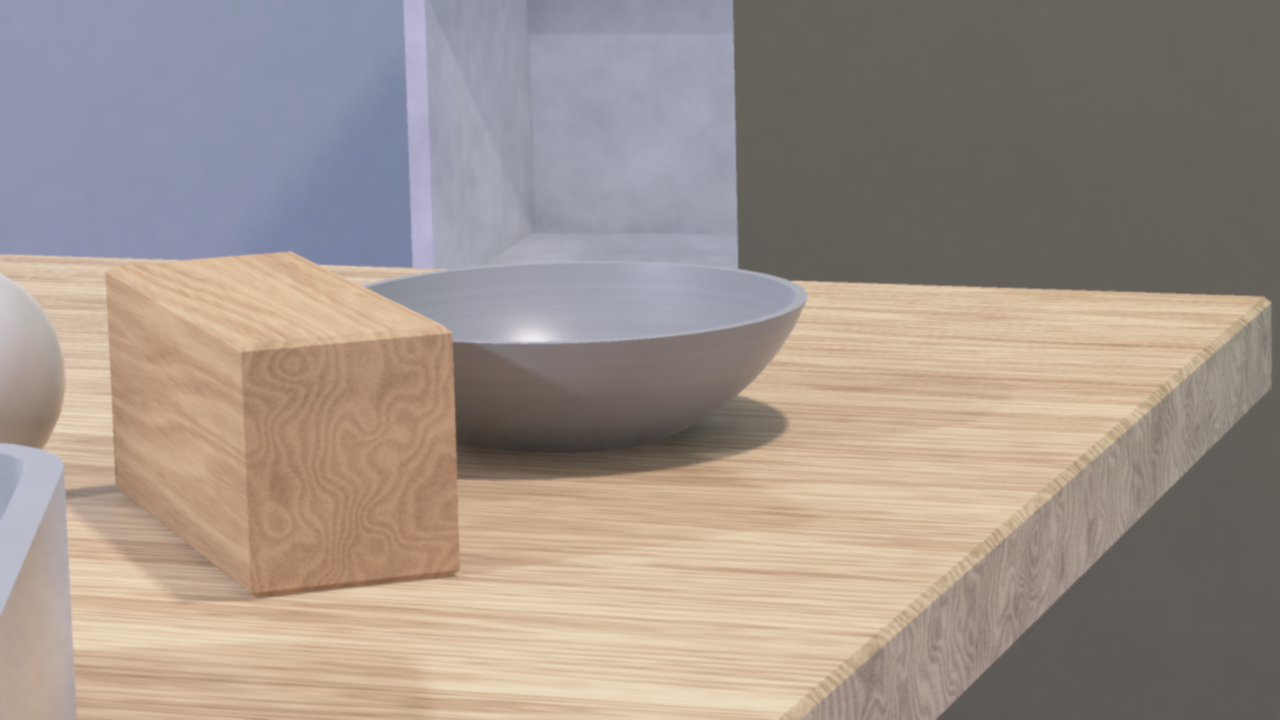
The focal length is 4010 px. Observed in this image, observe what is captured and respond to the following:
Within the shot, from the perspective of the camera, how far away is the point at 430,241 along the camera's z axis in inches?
101.88

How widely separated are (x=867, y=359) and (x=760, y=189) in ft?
3.138

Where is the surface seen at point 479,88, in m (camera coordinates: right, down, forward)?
(-0.108, -0.183, 2.700)

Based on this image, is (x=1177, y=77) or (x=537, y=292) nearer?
(x=537, y=292)

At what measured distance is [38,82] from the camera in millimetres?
3462

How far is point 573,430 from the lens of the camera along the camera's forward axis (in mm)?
981

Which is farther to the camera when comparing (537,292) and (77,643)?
(537,292)

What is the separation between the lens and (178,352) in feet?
2.935

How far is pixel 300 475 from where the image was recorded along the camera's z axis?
854 mm

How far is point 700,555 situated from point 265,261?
0.141 metres

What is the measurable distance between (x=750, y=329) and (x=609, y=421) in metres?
0.041

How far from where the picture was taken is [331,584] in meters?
0.860

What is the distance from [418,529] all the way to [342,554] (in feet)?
0.058

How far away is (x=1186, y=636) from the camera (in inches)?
79.95

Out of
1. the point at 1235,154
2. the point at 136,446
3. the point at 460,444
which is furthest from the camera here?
the point at 1235,154

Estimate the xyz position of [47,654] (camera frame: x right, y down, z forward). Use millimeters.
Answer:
(-105, 52, 710)

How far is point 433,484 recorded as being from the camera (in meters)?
0.865

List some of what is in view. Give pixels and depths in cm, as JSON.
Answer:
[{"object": "block", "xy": [285, 421], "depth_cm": 85.0}]
